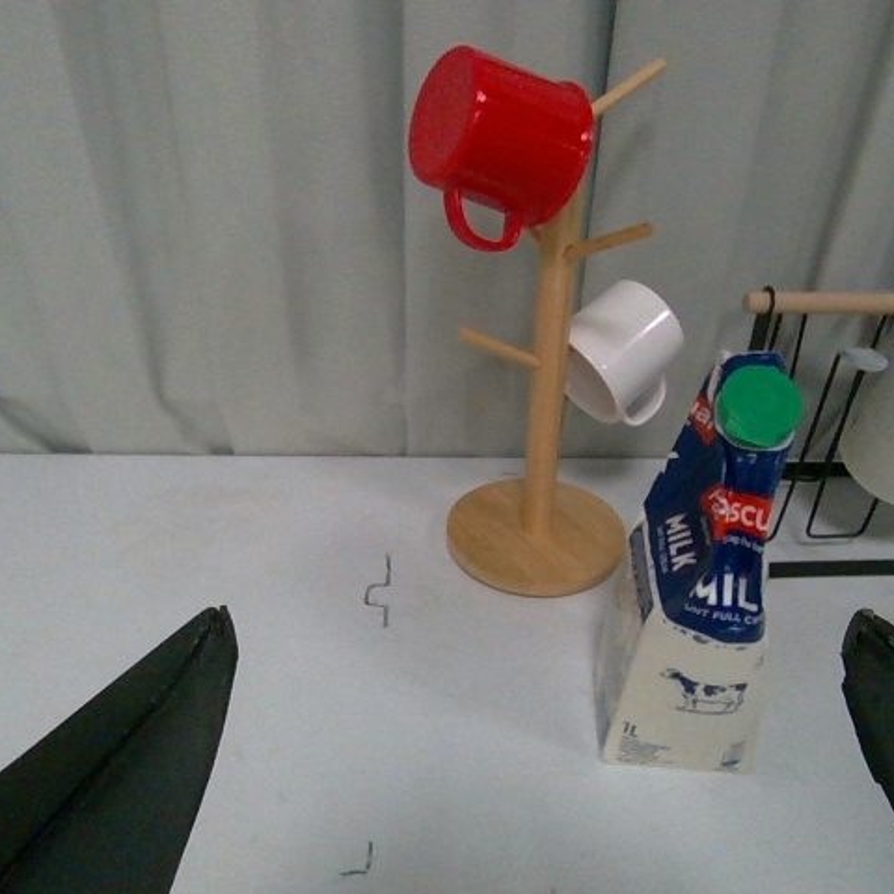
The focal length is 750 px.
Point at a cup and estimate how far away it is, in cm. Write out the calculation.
Position in the image: (626, 336)
Edge pixels: (598, 420), (643, 286)
Size in pixels = √((643 − 598)² + (420 − 286)²) = 141 px
Real size ≈ 9.1 cm
Distance = focal length × real size ÷ size in pixels = 750 × 9.1 ÷ 141 = 48.4 cm
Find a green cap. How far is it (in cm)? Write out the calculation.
Position in the image: (758, 405)
Edge pixels: (723, 388), (796, 425)
Size in pixels = √((796 − 723)² + (425 − 388)²) = 82 px
Real size ≈ 2.9 cm
Distance = focal length × real size ÷ size in pixels = 750 × 2.9 ÷ 82 = 26.5 cm
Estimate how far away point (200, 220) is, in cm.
48.1
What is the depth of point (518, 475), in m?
0.609
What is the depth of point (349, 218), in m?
0.494
